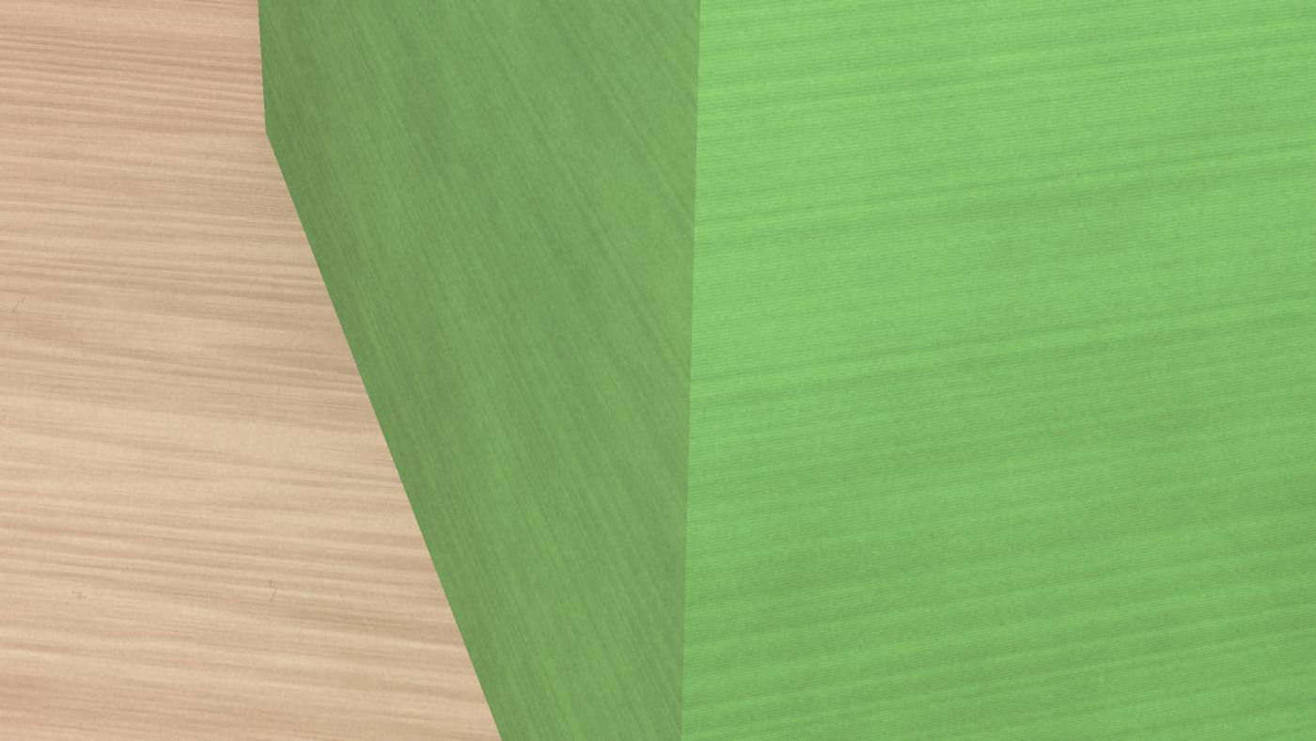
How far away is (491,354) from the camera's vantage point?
0.55 metres

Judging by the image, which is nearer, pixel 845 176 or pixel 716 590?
pixel 845 176

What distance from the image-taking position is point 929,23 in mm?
390

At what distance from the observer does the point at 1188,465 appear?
0.44 metres

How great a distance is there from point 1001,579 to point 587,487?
75 mm

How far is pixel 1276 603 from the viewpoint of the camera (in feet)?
1.52

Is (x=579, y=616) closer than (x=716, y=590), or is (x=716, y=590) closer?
(x=716, y=590)

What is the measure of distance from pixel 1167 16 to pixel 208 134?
46.0 cm

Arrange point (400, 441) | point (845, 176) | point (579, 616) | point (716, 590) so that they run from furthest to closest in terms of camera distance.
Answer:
1. point (400, 441)
2. point (579, 616)
3. point (716, 590)
4. point (845, 176)

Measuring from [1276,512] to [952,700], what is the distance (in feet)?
0.19

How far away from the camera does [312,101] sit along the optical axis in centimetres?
72.3

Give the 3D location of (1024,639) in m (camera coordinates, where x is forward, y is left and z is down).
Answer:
(0.452, -0.057, 0.042)

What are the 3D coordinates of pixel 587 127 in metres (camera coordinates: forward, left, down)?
(0.447, 0.011, -0.037)

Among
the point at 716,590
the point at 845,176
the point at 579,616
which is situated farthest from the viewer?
the point at 579,616

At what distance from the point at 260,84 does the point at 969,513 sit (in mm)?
450

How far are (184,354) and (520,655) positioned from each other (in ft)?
0.62

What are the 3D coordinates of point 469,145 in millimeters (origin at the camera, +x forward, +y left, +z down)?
(539, 35, -42)

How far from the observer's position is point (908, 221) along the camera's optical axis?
1.330 feet

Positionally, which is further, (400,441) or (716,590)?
(400,441)

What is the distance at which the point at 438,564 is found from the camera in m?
0.63

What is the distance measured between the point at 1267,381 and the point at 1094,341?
0.03 meters

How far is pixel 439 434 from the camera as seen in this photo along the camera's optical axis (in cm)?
61.1

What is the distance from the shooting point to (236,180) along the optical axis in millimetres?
792
